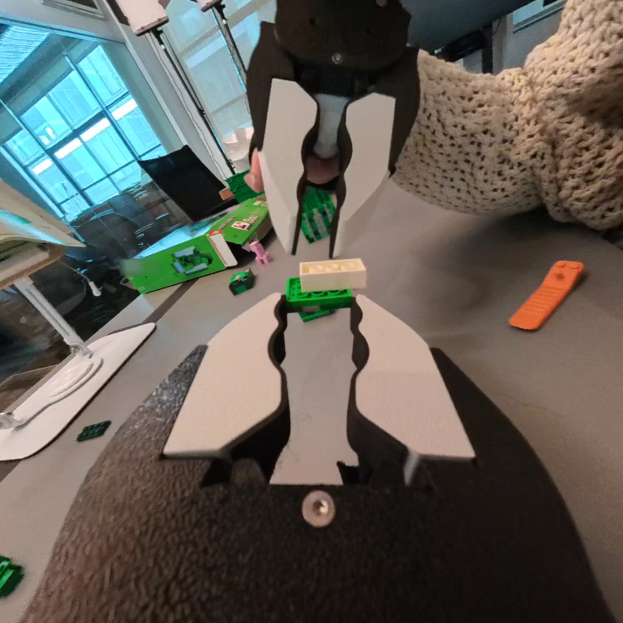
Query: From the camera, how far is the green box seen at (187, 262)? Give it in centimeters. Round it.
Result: 56 cm
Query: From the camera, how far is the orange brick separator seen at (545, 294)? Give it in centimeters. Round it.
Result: 19 cm
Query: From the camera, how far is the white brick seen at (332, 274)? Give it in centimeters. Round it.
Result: 13 cm
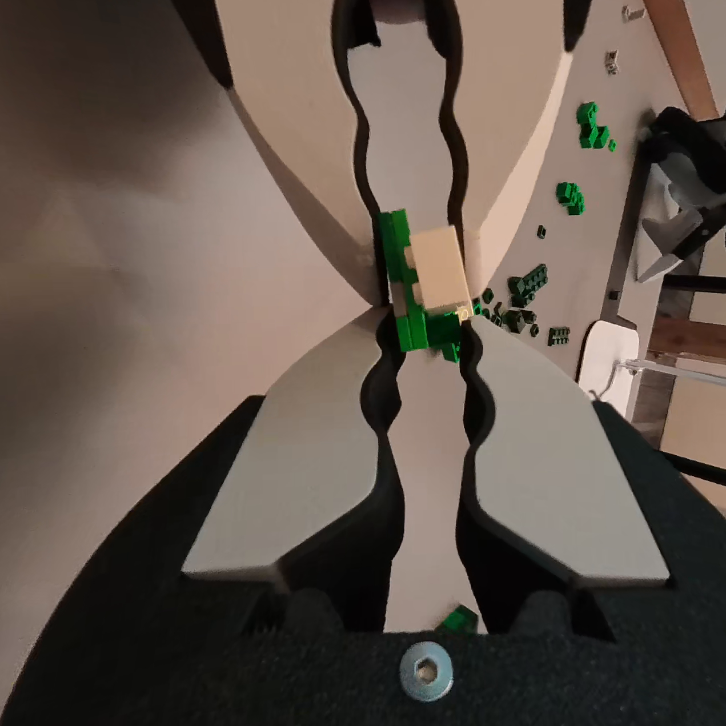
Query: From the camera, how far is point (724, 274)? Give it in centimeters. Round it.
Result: 299 cm
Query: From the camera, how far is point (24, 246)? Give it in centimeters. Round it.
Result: 15 cm
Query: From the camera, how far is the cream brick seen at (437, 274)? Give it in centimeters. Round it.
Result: 9 cm
